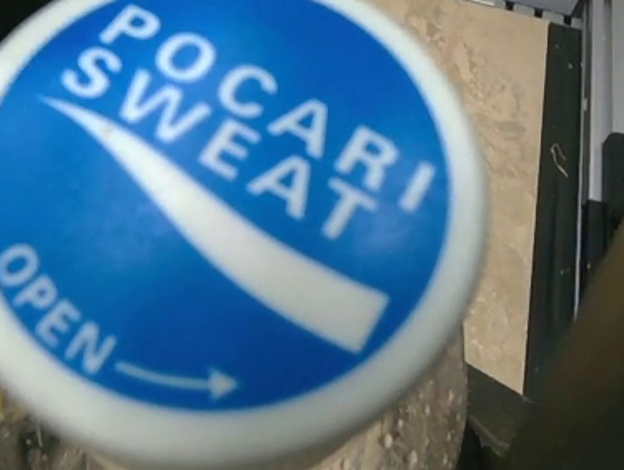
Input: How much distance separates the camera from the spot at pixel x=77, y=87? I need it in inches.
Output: 1.5 in
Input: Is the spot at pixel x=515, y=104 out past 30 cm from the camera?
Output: yes
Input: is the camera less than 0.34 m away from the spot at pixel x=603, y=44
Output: no
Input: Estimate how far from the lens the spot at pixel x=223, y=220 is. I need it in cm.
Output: 3.8 cm
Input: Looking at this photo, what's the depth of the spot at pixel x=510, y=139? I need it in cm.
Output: 54.4 cm
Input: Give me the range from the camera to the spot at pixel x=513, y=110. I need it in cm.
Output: 56.0 cm
